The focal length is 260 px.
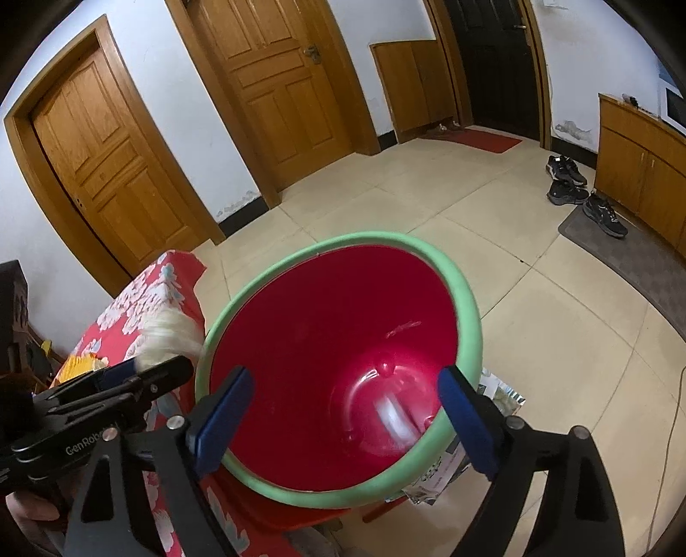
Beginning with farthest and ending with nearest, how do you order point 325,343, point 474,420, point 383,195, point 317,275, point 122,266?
point 122,266 → point 383,195 → point 325,343 → point 317,275 → point 474,420

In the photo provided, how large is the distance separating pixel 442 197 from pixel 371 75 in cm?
118.4

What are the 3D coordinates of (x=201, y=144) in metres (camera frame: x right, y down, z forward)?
(-0.853, -0.924, 1.214)

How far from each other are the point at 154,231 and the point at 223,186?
66.1 centimetres

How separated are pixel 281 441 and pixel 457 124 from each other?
8.180 ft

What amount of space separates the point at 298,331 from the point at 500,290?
2.336 feet

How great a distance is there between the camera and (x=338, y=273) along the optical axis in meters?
0.29

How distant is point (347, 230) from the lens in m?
1.24

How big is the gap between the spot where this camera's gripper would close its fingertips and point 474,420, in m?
0.07

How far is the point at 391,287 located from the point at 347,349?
0.493 feet

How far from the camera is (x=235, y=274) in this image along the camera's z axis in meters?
1.31

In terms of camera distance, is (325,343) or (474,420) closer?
(474,420)

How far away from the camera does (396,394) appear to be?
0.38 m

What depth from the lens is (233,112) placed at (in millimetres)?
1197

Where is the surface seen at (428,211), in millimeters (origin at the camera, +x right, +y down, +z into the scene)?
(395, -408, 1145)

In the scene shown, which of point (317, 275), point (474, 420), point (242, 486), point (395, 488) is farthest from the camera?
point (317, 275)

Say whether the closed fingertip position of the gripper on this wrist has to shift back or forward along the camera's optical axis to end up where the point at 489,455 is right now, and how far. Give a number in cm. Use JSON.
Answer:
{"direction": "back", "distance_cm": 6.8}

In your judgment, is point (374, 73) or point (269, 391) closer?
point (269, 391)

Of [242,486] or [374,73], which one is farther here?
[374,73]

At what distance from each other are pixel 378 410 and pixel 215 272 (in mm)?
1355

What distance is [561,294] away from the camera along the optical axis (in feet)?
2.13

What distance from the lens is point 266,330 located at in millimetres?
298

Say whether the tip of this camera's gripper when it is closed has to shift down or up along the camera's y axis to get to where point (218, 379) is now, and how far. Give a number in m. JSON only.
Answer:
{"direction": "down", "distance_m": 0.044}

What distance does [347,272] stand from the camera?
28.7 centimetres

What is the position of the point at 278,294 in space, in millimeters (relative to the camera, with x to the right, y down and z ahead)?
(-74, -4, 294)

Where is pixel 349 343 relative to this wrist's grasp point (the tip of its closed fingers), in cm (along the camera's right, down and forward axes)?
(0.7, 3.1, 25.6)

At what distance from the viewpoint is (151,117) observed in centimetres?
93.5
